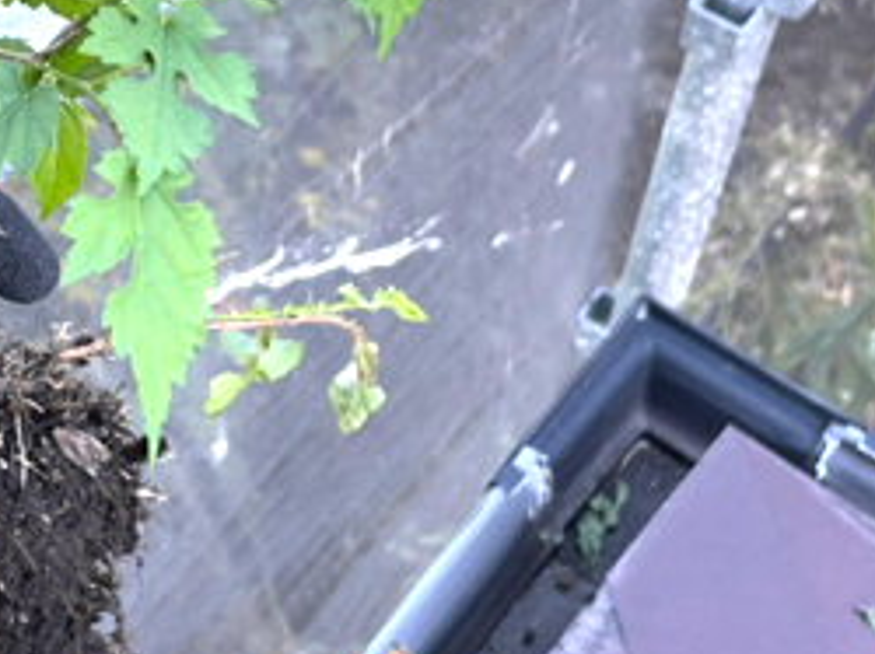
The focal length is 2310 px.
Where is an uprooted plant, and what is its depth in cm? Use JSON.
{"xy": [89, 12], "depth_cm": 55.2}
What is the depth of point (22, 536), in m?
0.677
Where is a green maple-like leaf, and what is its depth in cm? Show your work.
Position in the image: (155, 274)
Edge pixels: (127, 155), (155, 445)
Span in pixels = sqrt((155 - 127)**2 + (445 - 155)**2) = 291 px
True span ~ 6.6 cm
Distance = focal length * true span / span in pixels = 2310 * 6.6 / 291 = 52.4 cm
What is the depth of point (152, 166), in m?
0.519
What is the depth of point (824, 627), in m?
0.746
